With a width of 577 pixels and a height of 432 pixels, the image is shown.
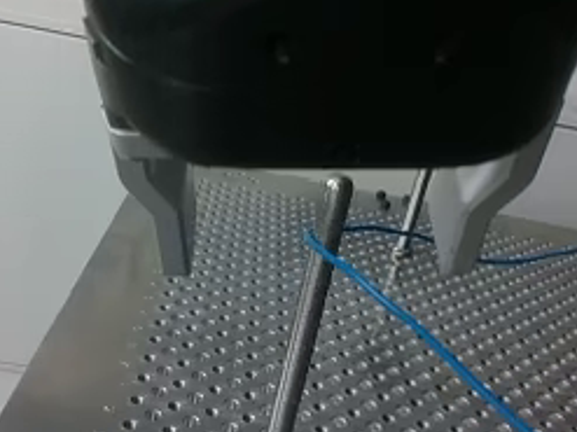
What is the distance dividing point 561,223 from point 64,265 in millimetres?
914

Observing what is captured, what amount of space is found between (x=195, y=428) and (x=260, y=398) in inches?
1.87

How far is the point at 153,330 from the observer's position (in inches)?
17.28

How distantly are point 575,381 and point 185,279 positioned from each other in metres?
0.278

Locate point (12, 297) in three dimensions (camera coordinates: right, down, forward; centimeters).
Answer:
(-53.0, 15.7, 135.1)

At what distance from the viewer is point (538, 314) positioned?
1.888 ft

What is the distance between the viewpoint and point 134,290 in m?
0.478

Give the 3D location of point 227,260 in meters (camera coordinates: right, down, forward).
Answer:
(-0.047, 0.035, 0.552)

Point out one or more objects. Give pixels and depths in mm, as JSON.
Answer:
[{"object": "upright post", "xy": [300, 328], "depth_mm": 296}]

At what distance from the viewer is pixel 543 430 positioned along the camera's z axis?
428 mm

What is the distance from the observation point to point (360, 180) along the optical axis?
1265 millimetres

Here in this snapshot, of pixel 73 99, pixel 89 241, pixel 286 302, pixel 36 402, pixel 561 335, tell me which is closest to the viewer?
pixel 36 402

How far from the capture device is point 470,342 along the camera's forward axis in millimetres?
511

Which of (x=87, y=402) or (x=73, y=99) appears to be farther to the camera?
(x=73, y=99)

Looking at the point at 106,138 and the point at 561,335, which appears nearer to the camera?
the point at 561,335

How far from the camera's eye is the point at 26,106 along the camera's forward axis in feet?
3.924

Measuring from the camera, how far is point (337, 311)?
51.5cm

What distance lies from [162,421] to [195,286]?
151 millimetres
